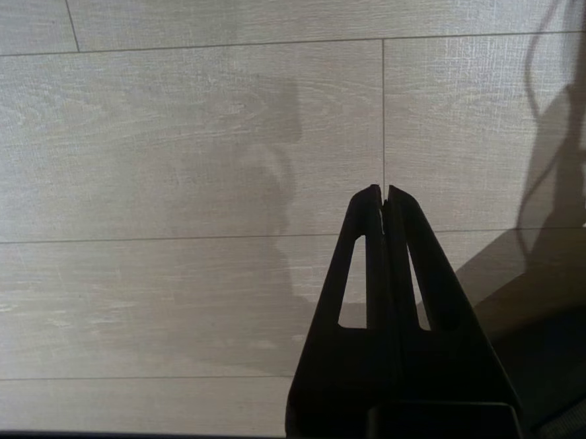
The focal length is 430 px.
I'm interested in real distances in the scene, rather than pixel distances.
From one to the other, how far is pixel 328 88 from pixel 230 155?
12.0cm

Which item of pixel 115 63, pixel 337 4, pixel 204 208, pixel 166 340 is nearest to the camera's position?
pixel 337 4

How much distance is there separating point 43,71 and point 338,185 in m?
0.305

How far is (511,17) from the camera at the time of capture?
14.15 inches

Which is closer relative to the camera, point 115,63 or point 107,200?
point 115,63

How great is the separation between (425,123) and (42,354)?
1.804 ft

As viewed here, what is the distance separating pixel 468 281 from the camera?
0.466 m

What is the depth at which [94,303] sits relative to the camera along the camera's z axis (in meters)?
0.544

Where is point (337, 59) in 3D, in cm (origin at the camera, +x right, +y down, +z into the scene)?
(4.2, -14.9, 39.6)

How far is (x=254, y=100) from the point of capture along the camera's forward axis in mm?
422

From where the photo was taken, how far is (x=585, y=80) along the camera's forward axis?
0.369 m

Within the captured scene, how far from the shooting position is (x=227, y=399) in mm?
578

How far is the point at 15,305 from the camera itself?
1.844 feet

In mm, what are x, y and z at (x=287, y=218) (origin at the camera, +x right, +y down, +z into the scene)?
(-4, -2, 465)

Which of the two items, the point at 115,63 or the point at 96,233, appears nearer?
the point at 115,63

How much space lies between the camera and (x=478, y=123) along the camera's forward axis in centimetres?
39.9

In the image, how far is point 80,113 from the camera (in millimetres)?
453

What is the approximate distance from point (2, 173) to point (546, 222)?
58.0 centimetres

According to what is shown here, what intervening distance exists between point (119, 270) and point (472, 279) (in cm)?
40.3

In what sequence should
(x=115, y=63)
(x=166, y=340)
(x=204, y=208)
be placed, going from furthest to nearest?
(x=166, y=340)
(x=204, y=208)
(x=115, y=63)

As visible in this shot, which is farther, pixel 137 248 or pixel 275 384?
pixel 275 384

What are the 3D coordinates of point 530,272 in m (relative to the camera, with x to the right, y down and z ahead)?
(0.266, 0.059, 0.451)

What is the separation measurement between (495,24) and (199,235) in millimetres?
362
